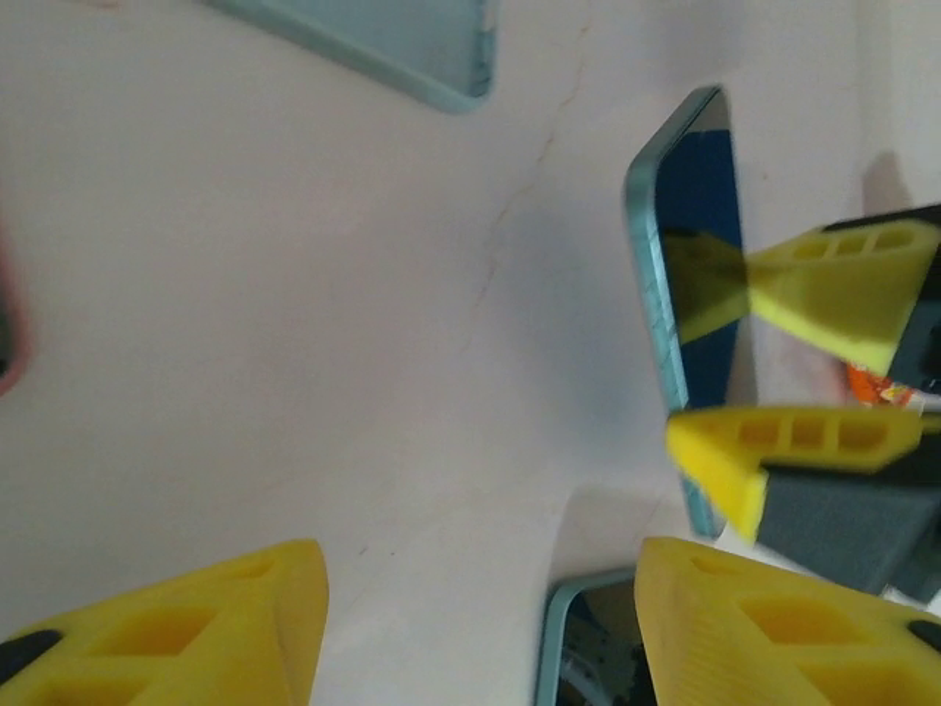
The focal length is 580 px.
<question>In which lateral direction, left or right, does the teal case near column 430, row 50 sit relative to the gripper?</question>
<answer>left</answer>
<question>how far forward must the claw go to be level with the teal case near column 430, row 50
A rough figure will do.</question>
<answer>~14 cm</answer>
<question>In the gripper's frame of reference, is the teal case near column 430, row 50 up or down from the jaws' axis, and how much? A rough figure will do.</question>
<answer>8 cm up</answer>
